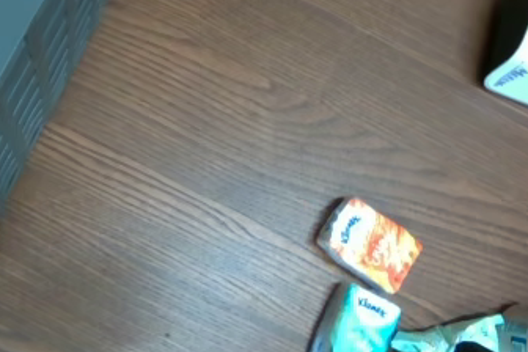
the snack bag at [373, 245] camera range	42.2 cm
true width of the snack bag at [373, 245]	5.3 cm
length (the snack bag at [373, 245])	7.6 cm
